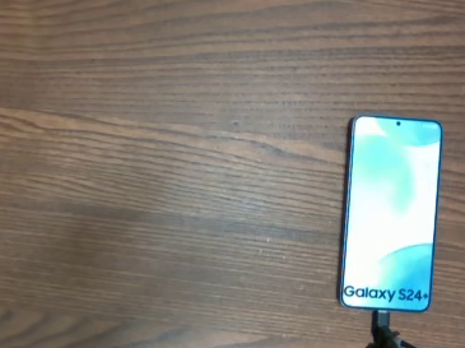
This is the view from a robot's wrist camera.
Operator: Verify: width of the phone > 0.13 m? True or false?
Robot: False
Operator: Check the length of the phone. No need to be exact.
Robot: Roughly 0.16 m
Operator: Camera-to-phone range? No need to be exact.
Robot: Roughly 0.34 m
